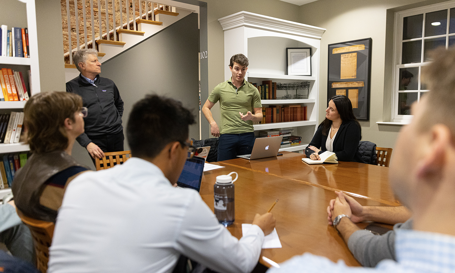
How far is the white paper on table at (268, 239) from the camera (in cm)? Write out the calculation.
Edge pixels: (242, 233), (279, 240)
Physical span ≈ 14.6 cm
Span in pixels = √((279 - 242)² + (240 - 233)²) = 38 px
Focal length ≈ 300 px
Depth = focal length · physical span / span in pixels = 300 · 14.6 / 38 = 115.3 cm
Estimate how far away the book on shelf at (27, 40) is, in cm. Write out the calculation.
Edge pixels: (25, 27), (28, 57)
Physical span ≈ 24.3 cm
Span in pixels = √((28 - 25)² + (57 - 27)²) = 30 px
Depth = focal length · physical span / span in pixels = 300 · 24.3 / 30 = 243.0 cm
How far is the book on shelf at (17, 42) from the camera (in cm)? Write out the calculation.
Edge pixels: (16, 27), (18, 57)
Physical span ≈ 24.3 cm
Span in pixels = √((18 - 16)² + (57 - 27)²) = 30 px
Depth = focal length · physical span / span in pixels = 300 · 24.3 / 30 = 243.0 cm
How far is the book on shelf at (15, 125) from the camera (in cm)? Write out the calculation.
Edge pixels: (18, 112), (11, 143)
Physical span ≈ 26.1 cm
Span in pixels = √((18 - 11)² + (143 - 112)²) = 32 px
Depth = focal length · physical span / span in pixels = 300 · 26.1 / 32 = 244.7 cm
